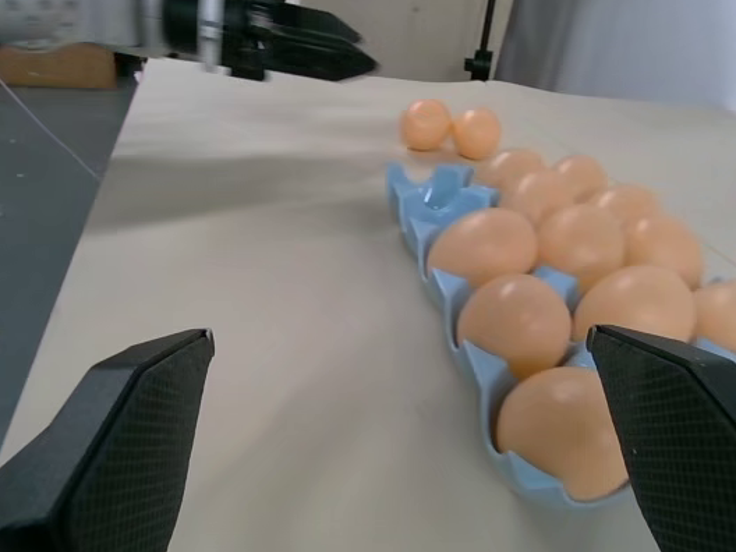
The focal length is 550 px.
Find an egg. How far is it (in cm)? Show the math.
Location: (516, 318)
Edges: (472, 294), (565, 351)
Span in pixels = sqrt((565 - 472)^2 + (351 - 294)^2) = 109 px
True span: about 3.9 cm
Distance from the camera = focal length * true span / span in pixels = 550 * 3.9 / 109 = 19.7 cm
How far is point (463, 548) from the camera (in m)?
0.166
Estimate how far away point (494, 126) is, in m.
0.448
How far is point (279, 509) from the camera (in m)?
0.168
